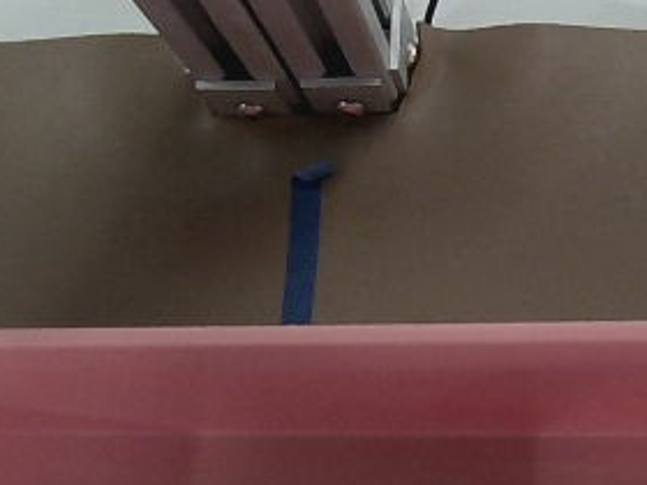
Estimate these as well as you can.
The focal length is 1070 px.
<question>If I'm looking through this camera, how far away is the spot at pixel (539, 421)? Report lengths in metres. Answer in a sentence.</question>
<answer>The spot at pixel (539, 421) is at a depth of 0.293 metres.</answer>
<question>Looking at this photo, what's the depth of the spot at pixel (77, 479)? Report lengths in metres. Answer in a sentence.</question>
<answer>Along the camera's viewing axis, the spot at pixel (77, 479) is 0.340 metres out.</answer>
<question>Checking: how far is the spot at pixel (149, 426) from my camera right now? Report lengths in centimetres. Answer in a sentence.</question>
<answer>In camera coordinates, the spot at pixel (149, 426) has a depth of 33.3 centimetres.</answer>
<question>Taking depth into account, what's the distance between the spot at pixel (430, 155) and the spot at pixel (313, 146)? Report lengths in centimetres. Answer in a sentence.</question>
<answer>A straight line from the spot at pixel (430, 155) to the spot at pixel (313, 146) would be 4.0 centimetres long.</answer>
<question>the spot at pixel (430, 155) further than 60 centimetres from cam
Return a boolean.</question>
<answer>False</answer>
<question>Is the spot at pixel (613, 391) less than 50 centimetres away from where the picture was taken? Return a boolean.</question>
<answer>True</answer>
